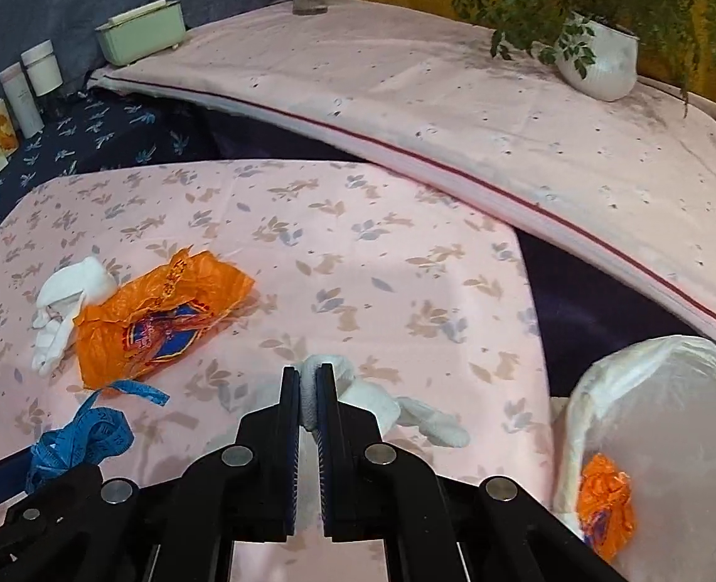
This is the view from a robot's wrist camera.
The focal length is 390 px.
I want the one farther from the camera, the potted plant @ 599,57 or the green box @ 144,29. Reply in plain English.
Depth comparison of the potted plant @ 599,57 and the green box @ 144,29: the farther is the green box.
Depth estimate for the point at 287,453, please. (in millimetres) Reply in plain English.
The point at 287,453 sits 82 mm from the camera.
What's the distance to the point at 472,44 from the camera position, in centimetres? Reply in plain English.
The point at 472,44 appears at a camera distance of 65.0 cm.
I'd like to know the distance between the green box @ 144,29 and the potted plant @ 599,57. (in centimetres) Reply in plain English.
Measured in 3D, the distance from the green box @ 144,29 to the potted plant @ 599,57 is 88.6 cm.
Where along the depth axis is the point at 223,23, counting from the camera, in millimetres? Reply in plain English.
The range from the camera to the point at 223,23 is 801 mm.
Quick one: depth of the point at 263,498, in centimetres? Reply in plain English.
The camera sees the point at 263,498 at a depth of 7.0 cm.
